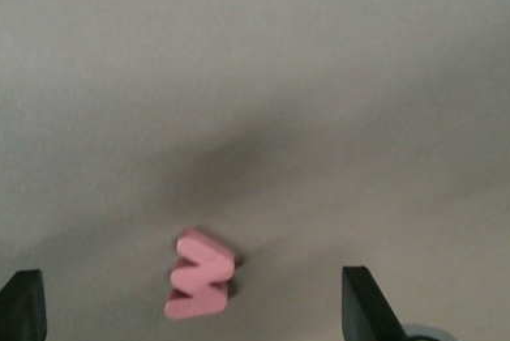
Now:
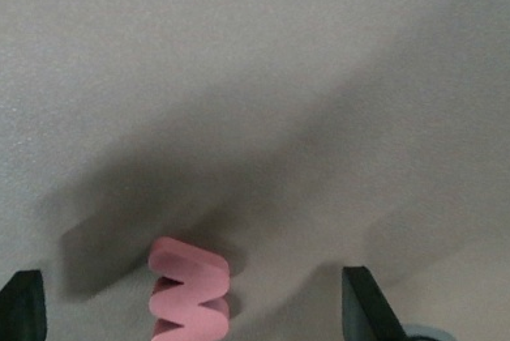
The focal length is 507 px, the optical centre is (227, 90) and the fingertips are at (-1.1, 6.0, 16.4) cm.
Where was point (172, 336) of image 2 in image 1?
[183, 304]
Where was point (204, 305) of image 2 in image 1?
[211, 284]
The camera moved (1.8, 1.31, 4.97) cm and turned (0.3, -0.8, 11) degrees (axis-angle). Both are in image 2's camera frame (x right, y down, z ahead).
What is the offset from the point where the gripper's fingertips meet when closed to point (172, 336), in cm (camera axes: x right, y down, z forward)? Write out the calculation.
In image 1: (183, 304)
Lens distortion: small
Corrected for the turn = (183, 304) rotated by (-0.3, 0.8, -11) degrees = (232, 311)
Disparity in x = 232 − 172 = 60 px
Pixels from centre = 232 − 227 = 5 px
Depth = (focal length × move right − pixels from centre × move ahead) / disparity = (507 × 1.8 − 5 × 4.97) / 60 = (912.6 − 24.85) / 60 = 887.75 / 60 = 14.8 cm
Right of the camera = (x − centre x) × depth / focal length = (172 − 227) × 14.8 / 507 = -1.6 cm
Down from the camera = (y − centre y) × depth / focal length = (336 − 90) × 14.8 / 507 = 7.2 cm
Offset = (right, down, depth) − fingertips = (-1.6, 7.2, 14.8) − (-1.1, 6.0, 16.4) = (-0.5, 1.2, -1.6) cm
Between the fingers? maybe
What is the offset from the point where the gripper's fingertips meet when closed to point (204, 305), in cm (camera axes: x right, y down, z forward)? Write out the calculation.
In image 1: (211, 284)
Lens distortion: small
Corrected for the turn = (211, 284) rotated by (-0.3, 0.8, -11) degrees = (256, 286)
Disparity in x = 256 − 204 = 52 px
Pixels from centre = 256 − 227 = 29 px
Depth = (focal length × move right − pixels from centre × move ahead) / disparity = (507 × 1.8 − 29 × 4.97) / 52 = (912.6 − 144.13) / 52 = 768.47 / 52 = 14.8 cm
Right of the camera = (x − centre x) × depth / focal length = (204 − 227) × 14.8 / 507 = -0.7 cm
Down from the camera = (y − centre y) × depth / focal length = (305 − 90) × 14.8 / 507 = 6.3 cm
Offset = (right, down, depth) − fingertips = (-0.7, 6.3, 14.8) − (-1.1, 6.0, 16.4) = (0.4, 0.3, -1.6) cm
Between the fingers? yes
